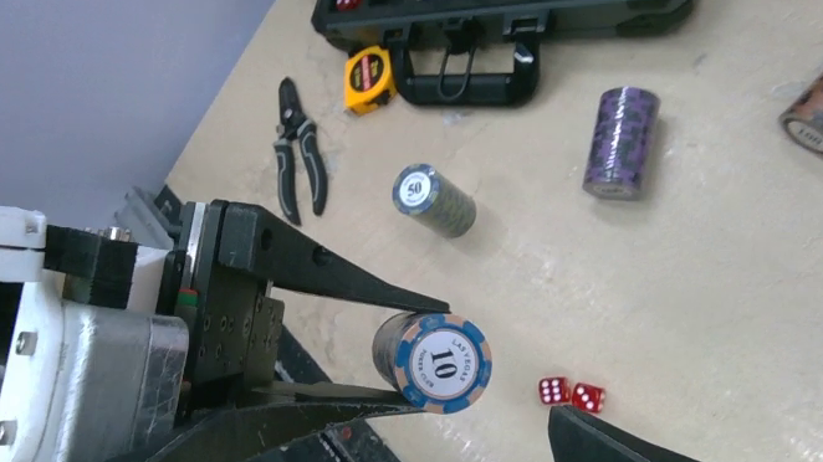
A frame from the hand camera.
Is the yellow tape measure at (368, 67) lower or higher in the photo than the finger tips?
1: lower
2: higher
2: higher

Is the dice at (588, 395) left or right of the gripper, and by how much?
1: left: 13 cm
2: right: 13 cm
2: right: 13 cm

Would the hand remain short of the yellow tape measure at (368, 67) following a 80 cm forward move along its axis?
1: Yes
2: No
2: No

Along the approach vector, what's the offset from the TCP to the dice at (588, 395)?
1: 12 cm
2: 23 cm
1: 12 cm

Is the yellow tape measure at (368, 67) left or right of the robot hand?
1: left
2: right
1: left

